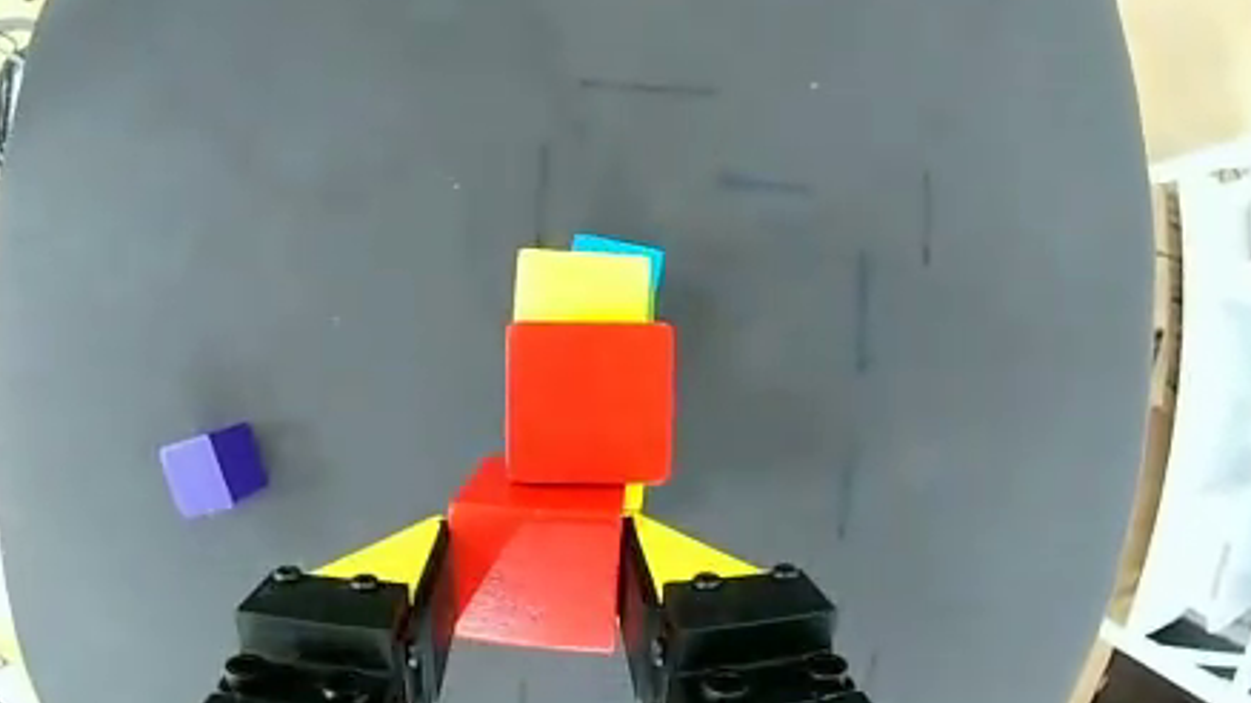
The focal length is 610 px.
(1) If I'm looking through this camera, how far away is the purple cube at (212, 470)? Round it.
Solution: 20 cm
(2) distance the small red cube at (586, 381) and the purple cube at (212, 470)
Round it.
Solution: 17 cm
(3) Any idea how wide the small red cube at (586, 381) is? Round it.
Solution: 3 cm
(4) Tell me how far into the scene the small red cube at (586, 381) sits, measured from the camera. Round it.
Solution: 10 cm
